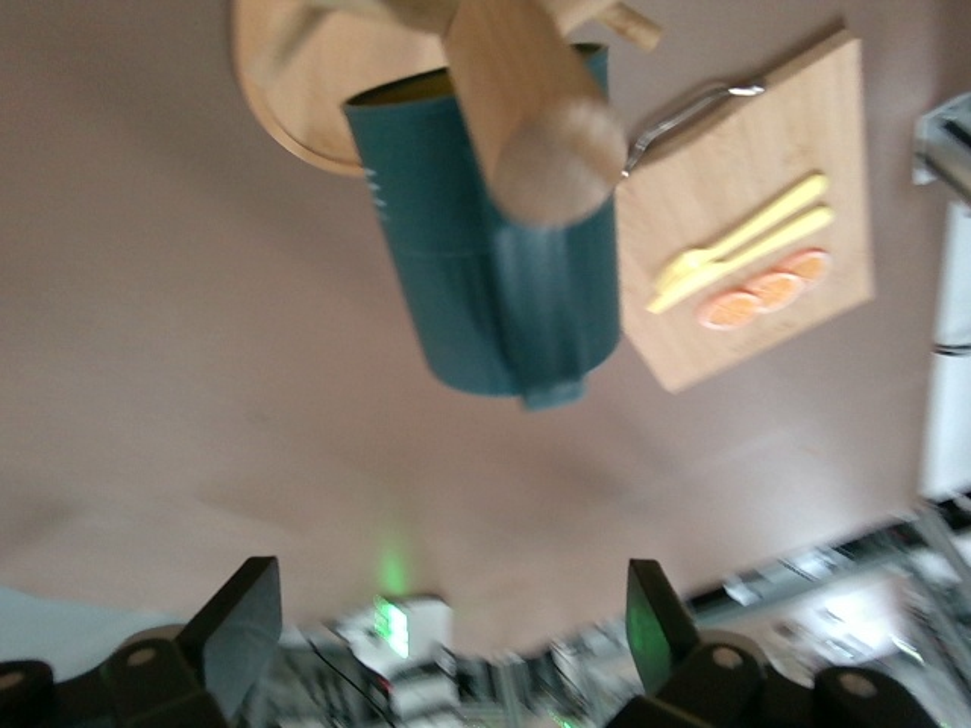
What's the lateral misalignment of the cup at [495, 258] relative to the jaws? (in centimeters) Roughly is fine.
right: 1 cm
In the picture from the camera on the wrist, what's the up/down difference between the cup at [495, 258] and the gripper's direction line?
1. down: 9 cm 2. up: 9 cm
2.
From this vantage point, how far off is the cup at [495, 258]?
1. 54 cm 2. 15 cm 3. 36 cm 4. 24 cm
2.
